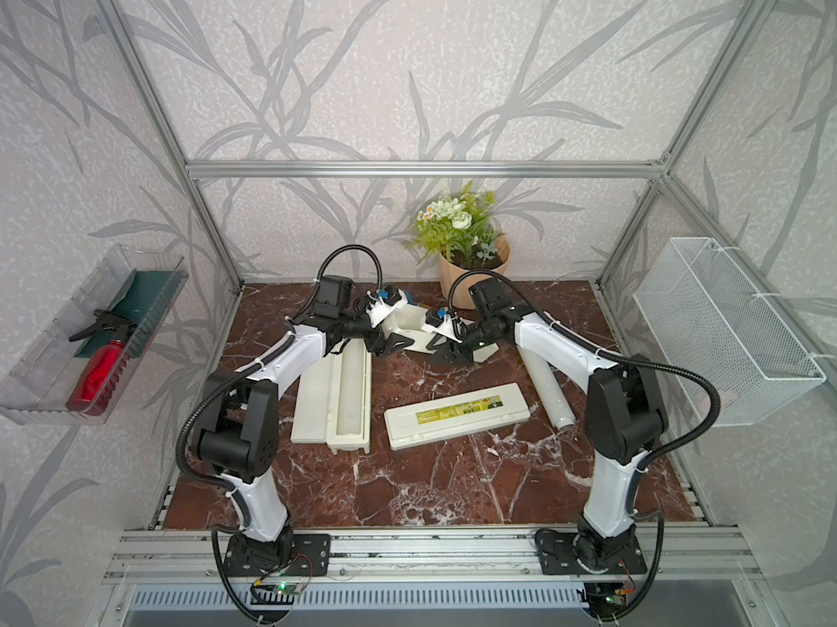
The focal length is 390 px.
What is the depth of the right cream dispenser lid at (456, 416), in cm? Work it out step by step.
Physical size ≈ 34.4 cm
Opposite edges: (386, 432), (525, 400)
Apparent size = √((525 - 386)² + (432 - 400)²) = 143 px
Depth = focal length · physical size / apparent size = 390 · 34.4 / 143 = 93.8 cm
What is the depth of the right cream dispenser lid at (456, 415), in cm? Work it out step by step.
Physical size ≈ 9.1 cm
Opposite edges: (452, 396), (461, 434)
Apparent size = √((461 - 452)² + (434 - 396)²) = 39 px
Depth = focal length · physical size / apparent size = 390 · 9.1 / 39 = 91.0 cm
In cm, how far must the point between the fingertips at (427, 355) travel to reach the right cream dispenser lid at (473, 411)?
18.2
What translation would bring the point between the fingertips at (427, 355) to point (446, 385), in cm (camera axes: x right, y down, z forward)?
5.7, 9.0, 11.8
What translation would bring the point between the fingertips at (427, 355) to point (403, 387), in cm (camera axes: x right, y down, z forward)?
-5.5, 9.5, 11.7
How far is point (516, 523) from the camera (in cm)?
79.1
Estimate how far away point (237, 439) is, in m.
0.493
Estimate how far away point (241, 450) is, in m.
0.488
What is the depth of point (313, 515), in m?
0.802
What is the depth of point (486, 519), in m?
0.797
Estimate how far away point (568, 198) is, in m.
1.057
